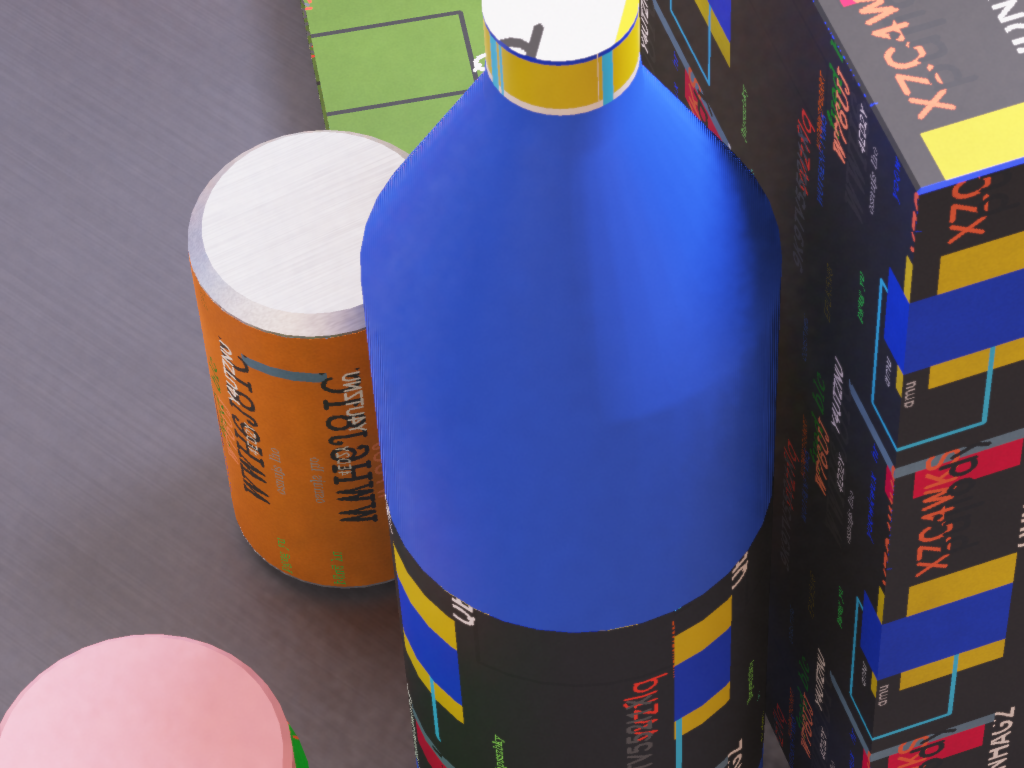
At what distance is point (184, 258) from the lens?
105.3 centimetres

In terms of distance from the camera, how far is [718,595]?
801mm

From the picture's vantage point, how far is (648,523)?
2.495 ft

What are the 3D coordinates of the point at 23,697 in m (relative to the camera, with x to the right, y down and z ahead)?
(-0.113, 0.073, 0.840)

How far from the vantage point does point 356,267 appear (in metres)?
0.894

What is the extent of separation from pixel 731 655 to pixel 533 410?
0.125 m

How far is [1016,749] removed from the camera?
0.879 m

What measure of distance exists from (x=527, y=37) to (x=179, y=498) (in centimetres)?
34.6

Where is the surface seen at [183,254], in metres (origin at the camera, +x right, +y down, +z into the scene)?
(-0.096, -0.038, 1.054)

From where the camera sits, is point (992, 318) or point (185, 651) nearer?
point (992, 318)

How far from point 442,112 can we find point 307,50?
0.066m

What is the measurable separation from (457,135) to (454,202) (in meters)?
0.013

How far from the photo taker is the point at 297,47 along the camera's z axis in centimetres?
109.9

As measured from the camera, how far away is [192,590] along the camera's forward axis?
0.985m

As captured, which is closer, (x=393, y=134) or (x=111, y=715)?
(x=111, y=715)

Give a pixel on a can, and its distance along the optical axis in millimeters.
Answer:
(296, 350), 892 millimeters

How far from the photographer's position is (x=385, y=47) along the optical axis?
1068 millimetres
